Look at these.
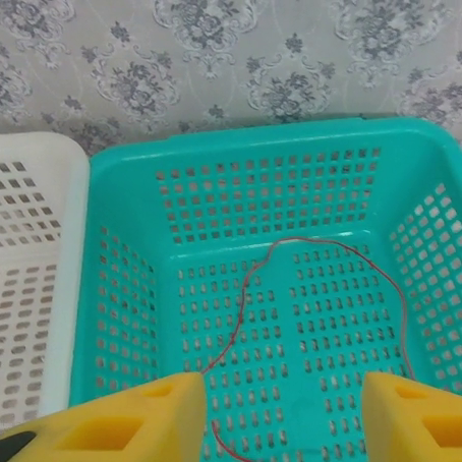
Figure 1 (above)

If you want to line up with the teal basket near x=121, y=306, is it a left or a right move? left
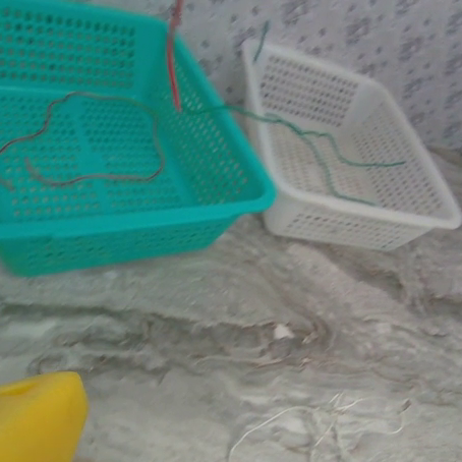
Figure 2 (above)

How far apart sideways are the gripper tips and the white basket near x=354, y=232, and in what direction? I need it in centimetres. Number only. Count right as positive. 8.8
